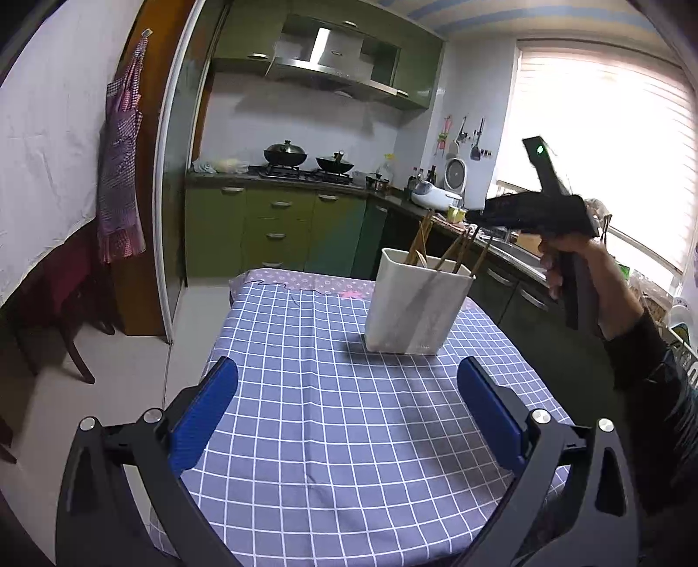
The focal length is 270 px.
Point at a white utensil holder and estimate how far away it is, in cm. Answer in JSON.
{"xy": [415, 304], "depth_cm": 38.8}
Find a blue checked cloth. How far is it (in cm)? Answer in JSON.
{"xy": [340, 453], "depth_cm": 25.4}
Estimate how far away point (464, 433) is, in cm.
29.8
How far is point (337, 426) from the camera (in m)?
0.287
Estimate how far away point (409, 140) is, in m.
2.128
